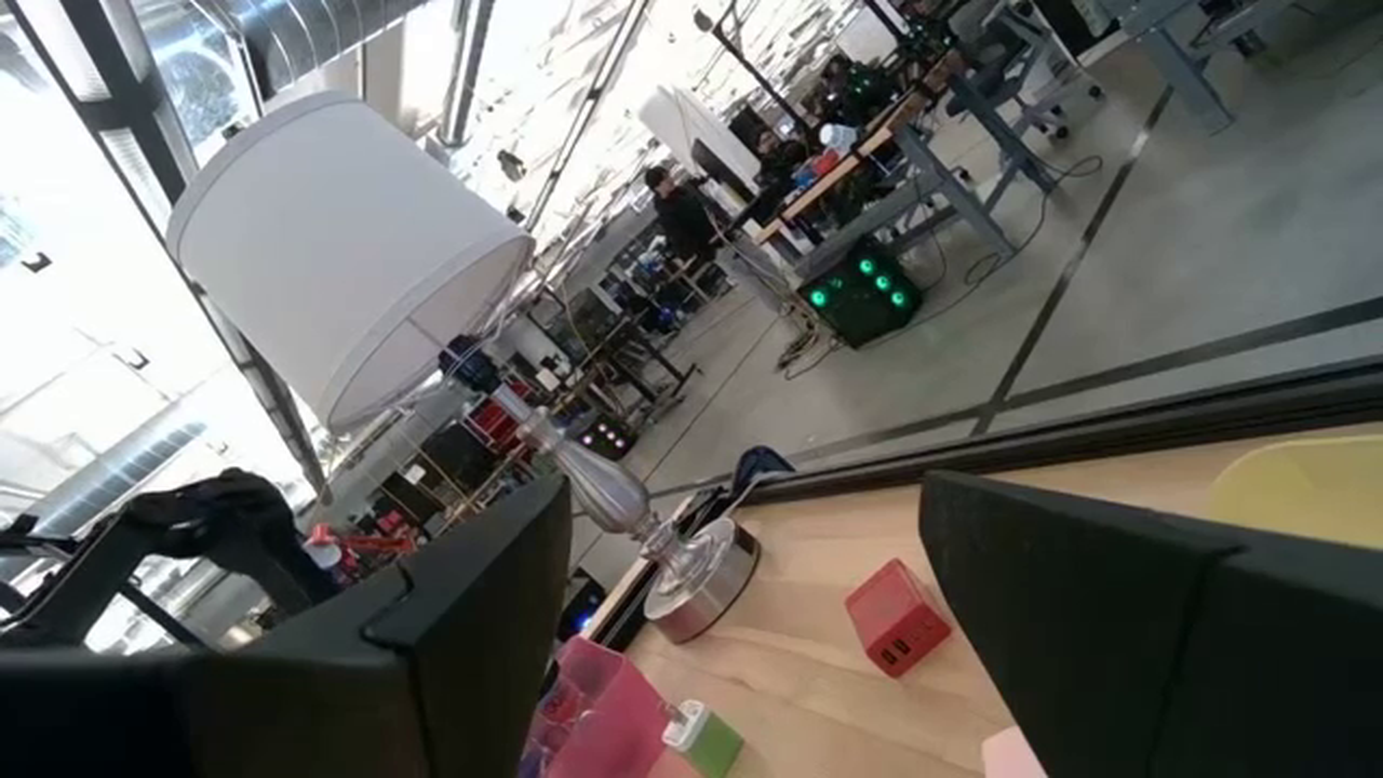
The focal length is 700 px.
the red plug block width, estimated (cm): 5
